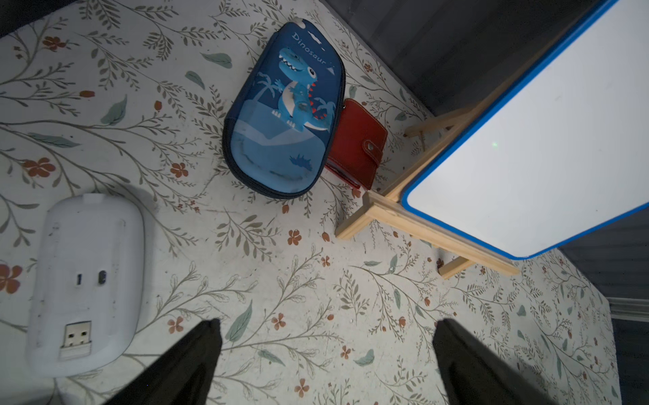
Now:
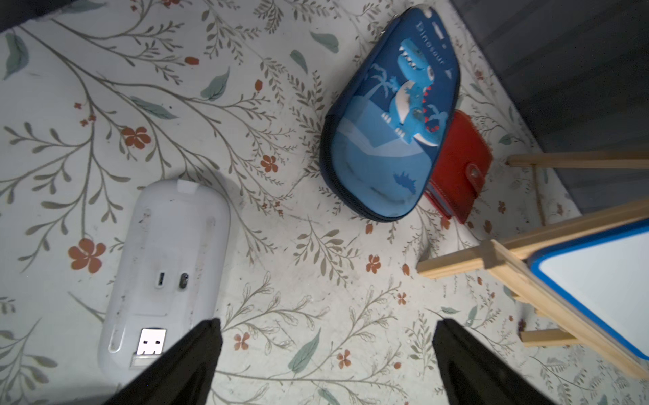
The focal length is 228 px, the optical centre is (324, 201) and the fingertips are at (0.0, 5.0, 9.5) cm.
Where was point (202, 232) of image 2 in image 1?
[114, 233]
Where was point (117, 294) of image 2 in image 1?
[37, 301]
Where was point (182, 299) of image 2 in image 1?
[103, 292]
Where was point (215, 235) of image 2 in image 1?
[128, 234]
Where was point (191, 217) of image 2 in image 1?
[100, 222]
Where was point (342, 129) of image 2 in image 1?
[237, 128]
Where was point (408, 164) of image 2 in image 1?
[302, 148]
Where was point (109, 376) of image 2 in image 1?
[39, 374]
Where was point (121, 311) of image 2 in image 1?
[41, 313]
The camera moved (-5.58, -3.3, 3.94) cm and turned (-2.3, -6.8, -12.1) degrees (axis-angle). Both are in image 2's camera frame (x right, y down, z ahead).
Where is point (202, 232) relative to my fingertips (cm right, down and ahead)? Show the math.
In image 1: (114, 233)
Lens distortion: small
Corrected for the turn = (114, 233) rotated by (2.3, 6.8, 12.1) degrees = (158, 183)
Shift in y = 183 - 232 = -49 px
Pixels from centre = 183 - 201 = -18 px
Depth = (focal length * move down - pixels from centre * move ahead) / shift = (228 * (-3.3) - (-18) * 3.94) / (-49) = (-752.4 - (-70.92)) / (-49) = -681.48 / (-49) = 13.9 cm
Right of the camera = (x - centre x) * depth / focal length = (202 - 324) * 13.9 / 228 = -7.4 cm
Down from the camera = (y - centre y) * depth / focal length = (232 - 201) * 13.9 / 228 = 1.9 cm
Offset = (right, down, depth) - fingertips = (-7.4, 1.9, 13.9) - (0.0, 5.0, 9.5) = (-7.4, -3.1, 4.4) cm
Between the fingers? no
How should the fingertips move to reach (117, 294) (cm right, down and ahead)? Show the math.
In image 1: (37, 301)
Lens distortion: small
Corrected for the turn = (37, 301) rotated by (2.3, 6.8, 12.1) degrees = (89, 228)
Shift in y = 228 - 294 = -66 px
Pixels from centre = 228 - 201 = 27 px
Depth = (focal length * move down - pixels from centre * move ahead) / shift = (228 * (-3.3) - 27 * 3.94) / (-66) = (-752.4 - 106.38) / (-66) = -858.78 / (-66) = 13.0 cm
Right of the camera ≈ -11.8 cm
Down from the camera ≈ 5.0 cm
Offset = (right, down, depth) - fingertips = (-11.8, 5.0, 13.0) - (0.0, 5.0, 9.5) = (-11.8, 0.0, 3.5) cm
Between the fingers? no
